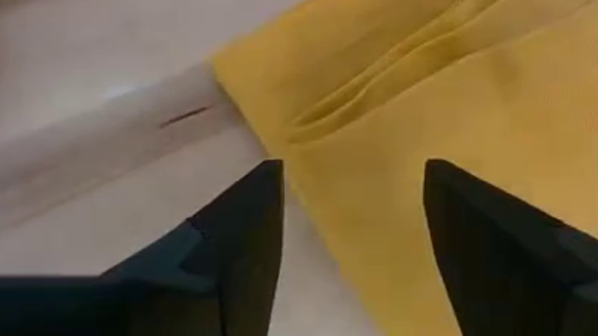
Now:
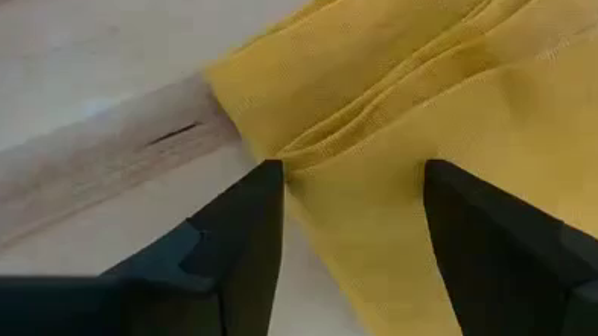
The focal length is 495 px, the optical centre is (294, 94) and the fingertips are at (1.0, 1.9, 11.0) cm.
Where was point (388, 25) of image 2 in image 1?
[375, 17]
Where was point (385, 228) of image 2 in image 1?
[381, 204]
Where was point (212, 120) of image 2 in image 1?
[219, 103]
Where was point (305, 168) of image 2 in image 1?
[305, 143]
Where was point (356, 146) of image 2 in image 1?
[347, 127]
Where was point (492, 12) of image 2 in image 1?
[466, 9]
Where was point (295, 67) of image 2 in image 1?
[293, 54]
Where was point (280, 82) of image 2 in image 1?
[279, 69]
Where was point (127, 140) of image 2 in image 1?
[143, 121]
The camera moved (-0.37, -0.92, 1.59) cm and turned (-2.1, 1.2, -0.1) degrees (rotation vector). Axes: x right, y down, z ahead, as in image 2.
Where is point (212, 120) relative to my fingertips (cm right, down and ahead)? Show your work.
In image 1: (219, 103)
Lens distortion: small
With the camera's turn undone = (219, 103) rotated by (2.1, -1.2, 0.1) degrees = (208, 85)
Shift in y = 85 - 120 = -35 px
Pixels from centre = 85 - 94 = -9 px
Depth = (focal length · move down - pixels from centre · move ahead) / shift = (495 · (-0.92) - (-9) · 1.59) / (-35) = (-455.4 - (-14.31)) / (-35) = -441.09 / (-35) = 12.6 cm
Right of the camera = (x - centre x) · depth / focal length = (212 - 294) · 12.6 / 495 = -2.1 cm
Down from the camera = (y - centre y) · depth / focal length = (120 - 94) · 12.6 / 495 = 0.7 cm
Offset = (right, down, depth) - fingertips = (-2.1, 0.7, 12.6) - (1.0, 1.9, 11.0) = (-3.1, -1.2, 1.6) cm
Would closing now pinch that exact spot? no
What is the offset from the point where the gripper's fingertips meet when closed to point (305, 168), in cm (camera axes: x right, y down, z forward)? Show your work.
In image 1: (305, 143)
Lens distortion: small
With the camera's turn undone = (305, 143) rotated by (2.1, -1.2, 0.1) degrees = (295, 125)
Shift in y = 125 - 168 = -43 px
Pixels from centre = 125 - 94 = 31 px
Depth = (focal length · move down - pixels from centre · move ahead) / shift = (495 · (-0.92) - 31 · 1.59) / (-43) = (-455.4 - 49.29) / (-43) = -504.69 / (-43) = 11.7 cm
Right of the camera = (x - centre x) · depth / focal length = (305 - 294) · 11.7 / 495 = 0.3 cm
Down from the camera = (y - centre y) · depth / focal length = (168 - 94) · 11.7 / 495 = 1.7 cm
Offset = (right, down, depth) - fingertips = (0.3, 1.7, 11.7) - (1.0, 1.9, 11.0) = (-0.7, -0.2, 0.7) cm
Would closing now pinch that exact spot? maybe
